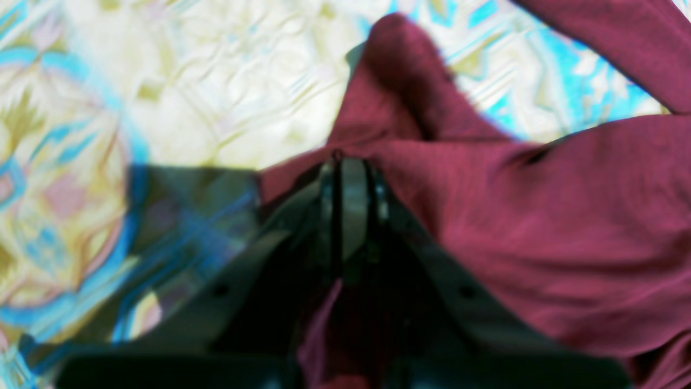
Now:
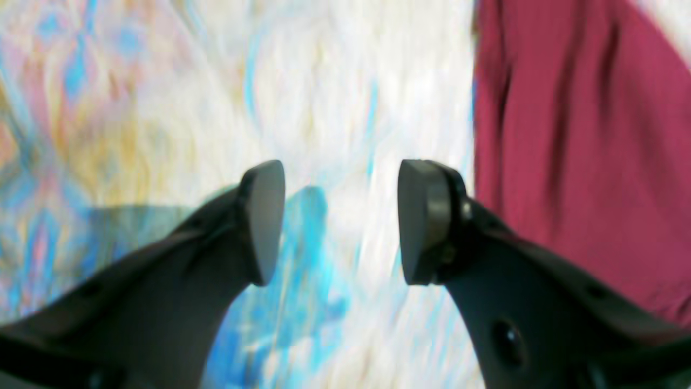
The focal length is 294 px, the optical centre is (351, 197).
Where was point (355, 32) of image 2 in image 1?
[111, 37]
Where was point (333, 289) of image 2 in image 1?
out of view
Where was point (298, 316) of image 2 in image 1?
out of view
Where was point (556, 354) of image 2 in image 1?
on the gripper
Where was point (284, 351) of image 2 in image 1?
out of view
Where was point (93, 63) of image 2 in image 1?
out of view
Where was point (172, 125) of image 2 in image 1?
out of view
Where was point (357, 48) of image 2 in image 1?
[112, 68]
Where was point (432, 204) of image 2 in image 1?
moved
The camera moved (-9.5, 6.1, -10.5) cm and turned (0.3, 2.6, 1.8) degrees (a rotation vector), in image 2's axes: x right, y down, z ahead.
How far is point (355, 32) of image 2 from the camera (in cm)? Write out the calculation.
Match in image 1: (111, 37)
Lens distortion: small
Without the rotation = (111, 37) rotated by (-0.3, -2.6, -1.8) degrees = (83, 41)
Disparity in x = 83 - 355 = -272 px
Pixels from centre = 83 - 351 = -268 px
Depth = (focal length · move right - pixels from centre · move ahead) / disparity = (294 · (-9.5) - (-268) · (-10.5)) / (-272) = (-2793 - 2814) / (-272) = -5607 / (-272) = 20.6 cm
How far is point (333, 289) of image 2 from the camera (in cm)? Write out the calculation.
Match in image 1: out of view, so can't triangulate
Estimated depth ≈ 19.4 cm
